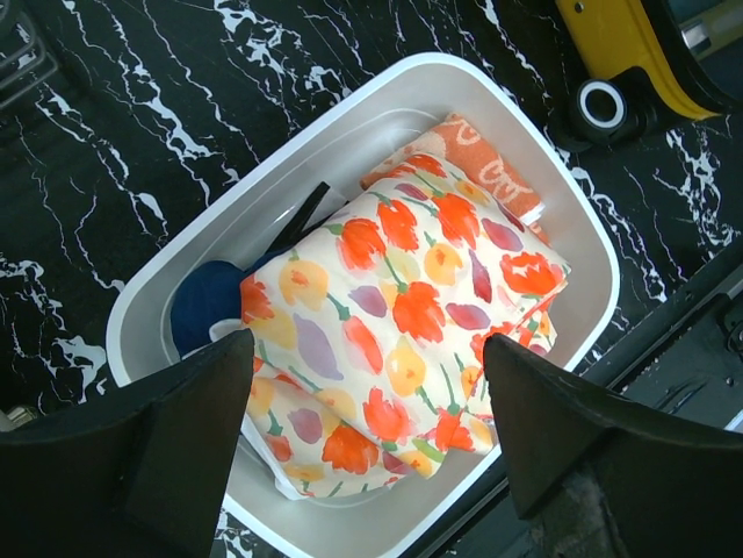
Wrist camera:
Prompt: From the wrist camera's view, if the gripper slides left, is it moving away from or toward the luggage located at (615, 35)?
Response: Away from

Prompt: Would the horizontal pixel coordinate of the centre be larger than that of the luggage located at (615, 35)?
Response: No

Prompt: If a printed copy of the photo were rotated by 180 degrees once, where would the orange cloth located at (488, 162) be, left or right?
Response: Left

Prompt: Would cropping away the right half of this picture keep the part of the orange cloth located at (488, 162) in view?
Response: No

